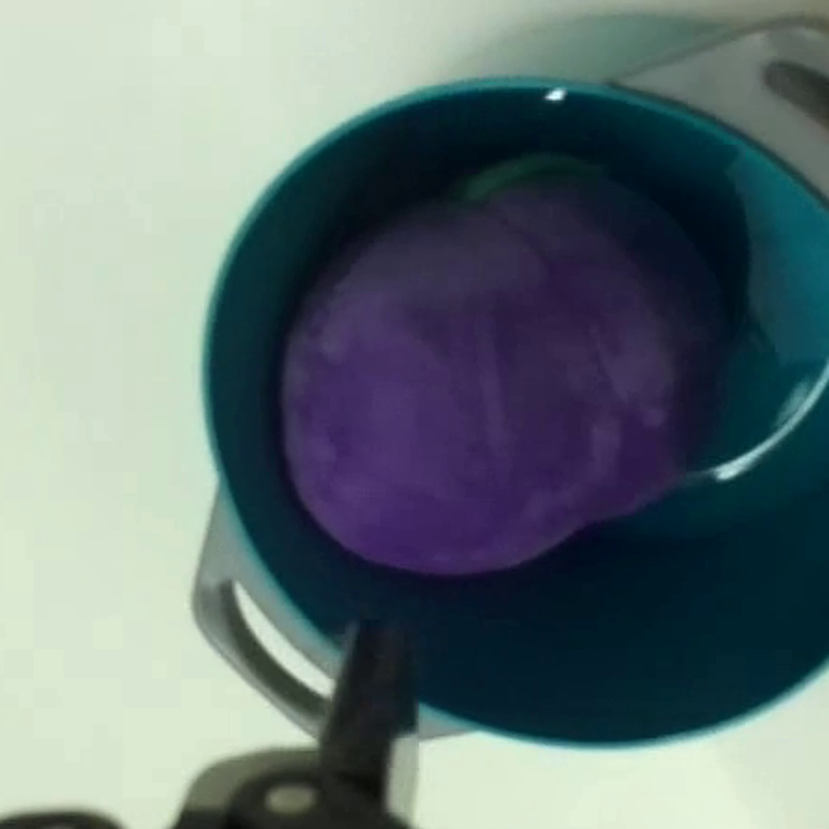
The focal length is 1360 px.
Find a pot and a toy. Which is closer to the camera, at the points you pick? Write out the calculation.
Pot: pixel (638, 661), depth ~ 24.9 cm
Toy: pixel (499, 375), depth ~ 21.8 cm
Depths: 21.8 < 24.9
Closer to the camera: toy
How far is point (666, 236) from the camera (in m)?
0.233
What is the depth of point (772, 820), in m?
0.333
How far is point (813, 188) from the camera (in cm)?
18.3
